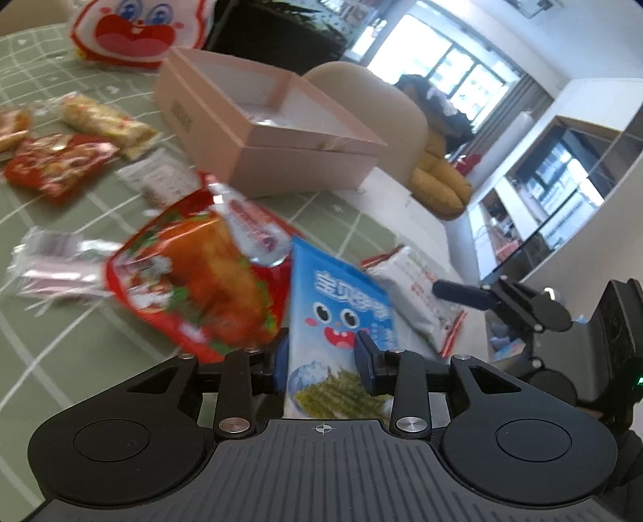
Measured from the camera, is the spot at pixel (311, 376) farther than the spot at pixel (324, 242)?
nope
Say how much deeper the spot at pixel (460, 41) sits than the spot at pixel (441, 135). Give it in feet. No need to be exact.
Relative to the spot at pixel (441, 135), the spot at pixel (460, 41) is further back by 3 feet.
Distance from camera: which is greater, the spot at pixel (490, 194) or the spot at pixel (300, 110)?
Comparing the spot at pixel (490, 194) with the spot at pixel (300, 110), the object at greater depth is the spot at pixel (490, 194).
